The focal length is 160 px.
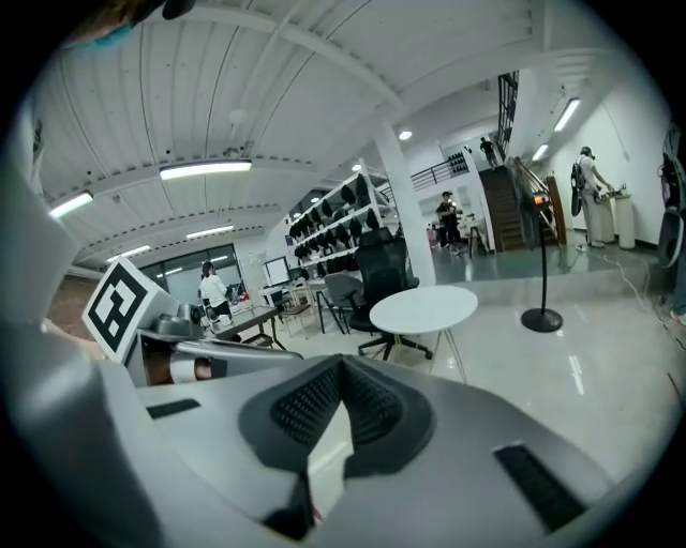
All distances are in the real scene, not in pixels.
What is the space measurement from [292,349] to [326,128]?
3071 mm

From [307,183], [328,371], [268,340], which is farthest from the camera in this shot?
[307,183]

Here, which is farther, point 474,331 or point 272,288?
point 272,288

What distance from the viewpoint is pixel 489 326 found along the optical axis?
3.884 ft

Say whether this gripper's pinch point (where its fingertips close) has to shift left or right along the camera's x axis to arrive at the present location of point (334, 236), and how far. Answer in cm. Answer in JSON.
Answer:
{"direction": "left", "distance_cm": 14.3}

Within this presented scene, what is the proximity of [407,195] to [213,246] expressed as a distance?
5.23 m

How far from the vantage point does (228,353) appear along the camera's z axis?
10.0 cm

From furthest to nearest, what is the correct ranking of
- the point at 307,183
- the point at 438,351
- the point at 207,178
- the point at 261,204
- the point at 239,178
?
the point at 261,204, the point at 307,183, the point at 239,178, the point at 207,178, the point at 438,351

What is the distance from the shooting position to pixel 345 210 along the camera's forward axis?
216.9cm

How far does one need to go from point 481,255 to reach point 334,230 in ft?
9.63

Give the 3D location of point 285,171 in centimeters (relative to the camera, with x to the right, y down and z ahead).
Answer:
(-102.7, -177.9, 237.0)

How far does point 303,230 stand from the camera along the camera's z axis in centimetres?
264.3

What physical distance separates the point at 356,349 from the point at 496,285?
1.72 meters

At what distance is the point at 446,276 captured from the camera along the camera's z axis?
2110mm

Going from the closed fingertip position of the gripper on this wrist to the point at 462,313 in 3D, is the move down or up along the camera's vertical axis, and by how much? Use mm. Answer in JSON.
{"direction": "down", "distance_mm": 81}

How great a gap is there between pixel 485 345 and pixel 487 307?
700mm

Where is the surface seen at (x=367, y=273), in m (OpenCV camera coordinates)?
(0.203, -0.028, 1.554)

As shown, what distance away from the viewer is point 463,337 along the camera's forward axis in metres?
1.21

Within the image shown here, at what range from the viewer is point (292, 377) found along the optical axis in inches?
3.06

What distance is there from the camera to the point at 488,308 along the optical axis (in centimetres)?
144.8

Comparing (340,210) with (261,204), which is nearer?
(340,210)

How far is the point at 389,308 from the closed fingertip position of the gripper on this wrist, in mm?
703

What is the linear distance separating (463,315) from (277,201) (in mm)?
4429

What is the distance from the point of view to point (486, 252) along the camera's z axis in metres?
2.73

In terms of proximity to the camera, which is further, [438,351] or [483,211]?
[483,211]

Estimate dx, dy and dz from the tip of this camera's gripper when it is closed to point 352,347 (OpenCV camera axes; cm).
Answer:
(7.0, 70.6, 153.4)

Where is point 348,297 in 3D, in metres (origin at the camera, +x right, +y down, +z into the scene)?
(0.023, 0.175, 1.354)
